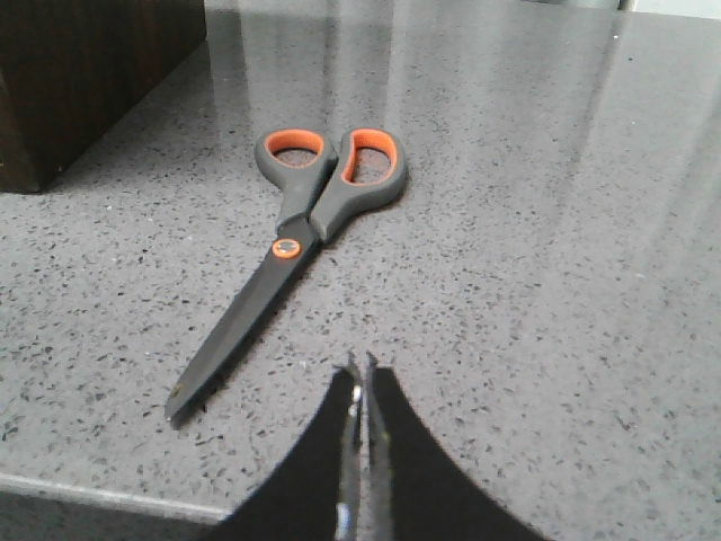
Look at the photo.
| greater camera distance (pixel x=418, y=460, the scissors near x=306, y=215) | The scissors near x=306, y=215. |
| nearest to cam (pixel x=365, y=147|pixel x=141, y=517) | Pixel x=141, y=517. |
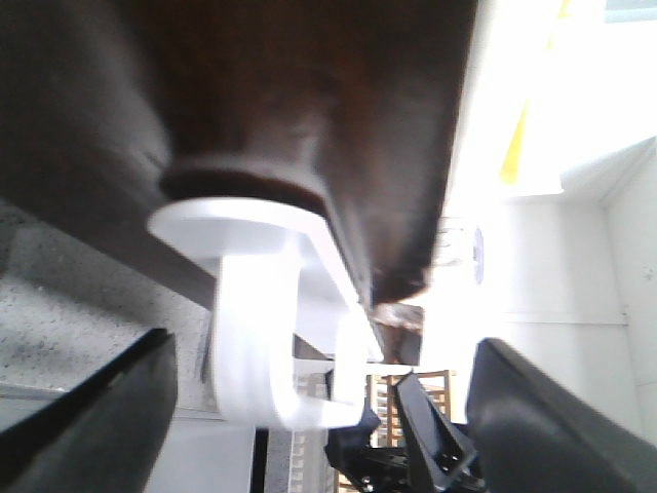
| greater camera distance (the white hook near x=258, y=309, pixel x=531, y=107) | Pixel x=531, y=107. |
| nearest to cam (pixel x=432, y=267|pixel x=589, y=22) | Pixel x=432, y=267. |
